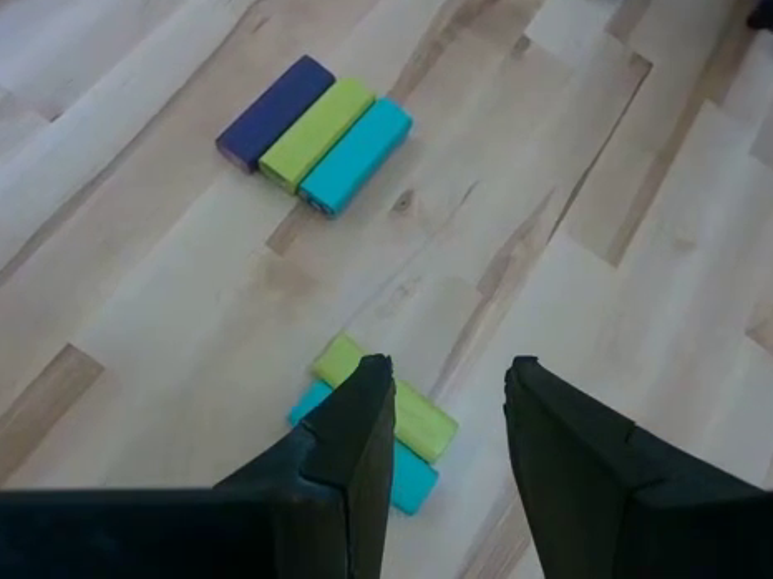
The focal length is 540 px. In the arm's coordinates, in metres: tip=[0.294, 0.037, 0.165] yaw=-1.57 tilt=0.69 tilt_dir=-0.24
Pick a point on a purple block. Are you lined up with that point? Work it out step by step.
Purple block: at (271, 115)
Going straight down, the gripper lands at: (359, 430)
Error right in the picture ≈ -0.054 m
Error up in the picture ≈ 0.167 m
Picture right, in the arm's axes = (cos(yaw), sin(yaw)) = (cos(-1.57), sin(-1.57)) = (0.001, -1.000)
Picture up, in the arm's axes = (-sin(yaw), cos(yaw)) = (1.000, 0.001)
Move = error right × picture right + error up × picture up = -0.054 × (0.001, -1.000) + 0.167 × (1.000, 0.001) = (0.167, 0.054) m
Goal = tip + move = (0.294, 0.037) + (0.167, 0.054) = (0.461, 0.091) m
Length of the move = √(0.167² + 0.054²) = 0.176 m
Lined up (within 0.02 m)? 0.176 ≥ 0.02, so no
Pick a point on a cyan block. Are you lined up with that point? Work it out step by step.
Cyan block: at (377, 133)
Going straight down, the gripper lands at: (359, 430)
Error right in the picture ≈ 0.005 m
Error up in the picture ≈ 0.161 m
Picture right, in the arm's axes = (cos(yaw), sin(yaw)) = (cos(-1.57), sin(-1.57)) = (0.001, -1.000)
Picture up, in the arm's axes = (-sin(yaw), cos(yaw)) = (1.000, 0.001)
Move = error right × picture right + error up × picture up = 0.005 × (0.001, -1.000) + 0.161 × (1.000, 0.001) = (0.161, -0.005) m
Goal = tip + move = (0.294, 0.037) + (0.161, -0.005) = (0.455, 0.032) m
Length of the move = √(0.161² + (-0.005)²) = 0.161 m
Lined up (within 0.02 m)? 0.161 ≥ 0.02, so no
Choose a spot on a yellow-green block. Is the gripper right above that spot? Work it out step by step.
Yellow-green block: at (307, 140)
Going straight down, the gripper lands at: (359, 430)
Error right in the picture ≈ -0.034 m
Error up in the picture ≈ 0.153 m
Picture right, in the arm's axes = (cos(yaw), sin(yaw)) = (cos(-1.57), sin(-1.57)) = (0.001, -1.000)
Picture up, in the arm's axes = (-sin(yaw), cos(yaw)) = (1.000, 0.001)
Move = error right × picture right + error up × picture up = -0.034 × (0.001, -1.000) + 0.153 × (1.000, 0.001) = (0.153, 0.034) m
Goal = tip + move = (0.294, 0.037) + (0.153, 0.034) = (0.447, 0.071) m
Length of the move = √(0.153² + 0.034²) = 0.157 m
Lined up (within 0.02 m)? 0.157 ≥ 0.02, so no
